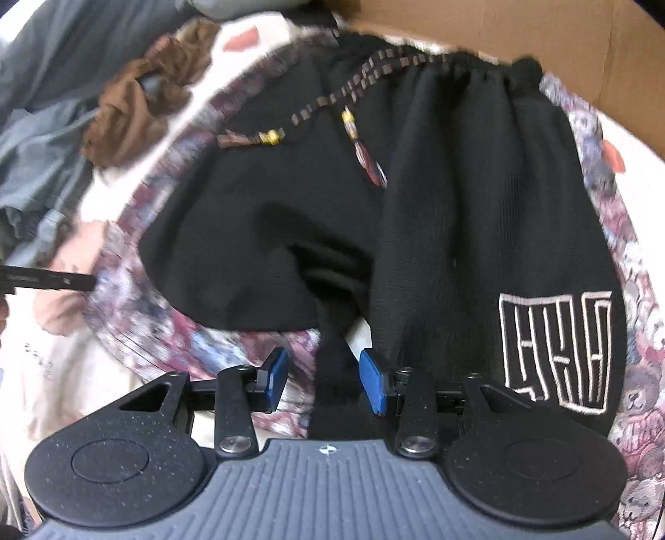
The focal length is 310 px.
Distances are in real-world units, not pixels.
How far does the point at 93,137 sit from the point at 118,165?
0.07 meters

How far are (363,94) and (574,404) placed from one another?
312 mm

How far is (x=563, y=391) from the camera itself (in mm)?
139

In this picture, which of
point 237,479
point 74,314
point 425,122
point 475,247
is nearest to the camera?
point 237,479

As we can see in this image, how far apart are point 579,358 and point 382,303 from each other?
0.14 meters

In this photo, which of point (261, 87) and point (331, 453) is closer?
point (331, 453)

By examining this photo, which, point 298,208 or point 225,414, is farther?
point 298,208

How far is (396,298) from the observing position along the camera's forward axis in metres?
0.17

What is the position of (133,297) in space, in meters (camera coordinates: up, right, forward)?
(-0.015, -0.178, 0.244)

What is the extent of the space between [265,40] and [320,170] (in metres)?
0.36

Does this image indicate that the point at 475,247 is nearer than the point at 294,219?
Yes

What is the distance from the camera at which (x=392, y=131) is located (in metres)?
0.24

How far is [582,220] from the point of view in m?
0.17

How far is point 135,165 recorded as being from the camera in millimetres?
352

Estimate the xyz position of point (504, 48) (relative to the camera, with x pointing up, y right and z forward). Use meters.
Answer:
(0.362, 0.275, 0.313)

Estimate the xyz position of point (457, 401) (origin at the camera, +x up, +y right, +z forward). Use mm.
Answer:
(-35, 38, 79)

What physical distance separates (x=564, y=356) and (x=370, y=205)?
6.87 inches

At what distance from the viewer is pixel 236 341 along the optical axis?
204 mm

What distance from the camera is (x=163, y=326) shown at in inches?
8.81

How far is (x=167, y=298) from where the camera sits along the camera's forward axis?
23.3cm

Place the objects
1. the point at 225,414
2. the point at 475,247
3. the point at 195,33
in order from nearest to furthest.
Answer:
the point at 225,414 → the point at 475,247 → the point at 195,33

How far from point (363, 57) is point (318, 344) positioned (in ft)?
1.08

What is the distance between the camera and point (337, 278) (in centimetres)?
20.8
